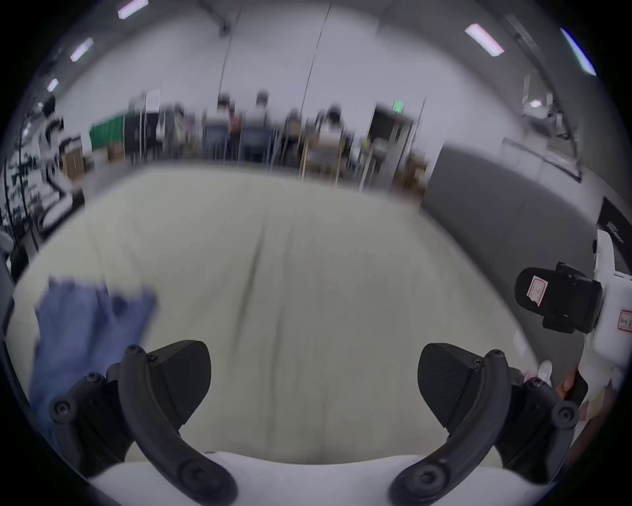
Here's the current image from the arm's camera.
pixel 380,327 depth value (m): 0.351
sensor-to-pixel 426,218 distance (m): 1.035
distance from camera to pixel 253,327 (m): 0.298
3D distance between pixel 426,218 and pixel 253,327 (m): 1.139
